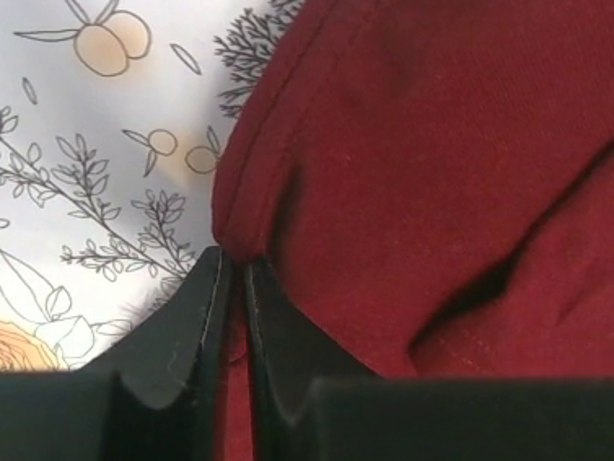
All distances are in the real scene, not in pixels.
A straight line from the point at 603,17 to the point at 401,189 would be 47 mm long.
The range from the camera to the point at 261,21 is 114 mm.
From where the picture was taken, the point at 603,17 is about 113 mm away.
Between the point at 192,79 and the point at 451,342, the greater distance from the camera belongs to the point at 451,342.
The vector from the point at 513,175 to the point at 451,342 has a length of 47 mm.
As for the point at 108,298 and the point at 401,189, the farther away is the point at 108,298.
